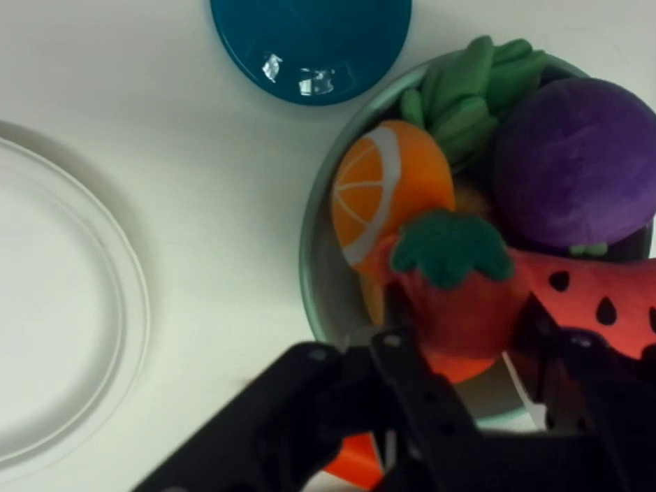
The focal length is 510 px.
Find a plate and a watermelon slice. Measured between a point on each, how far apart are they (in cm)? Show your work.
Plate: pixel (15, 300), depth ≈ 25.0 cm
Watermelon slice: pixel (650, 296), depth ≈ 16.8 cm
Difference in the image plane ≈ 26.4 cm
Depth difference = 25.0 - 16.8 = 8.2 cm
Total distance = sqrt(difference in the image plane^2 + depth difference^2) = sqrt(26.4^2 + 8.2^2) = 27.6 cm
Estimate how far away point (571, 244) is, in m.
0.201
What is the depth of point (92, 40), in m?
0.238
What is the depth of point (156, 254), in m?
0.265
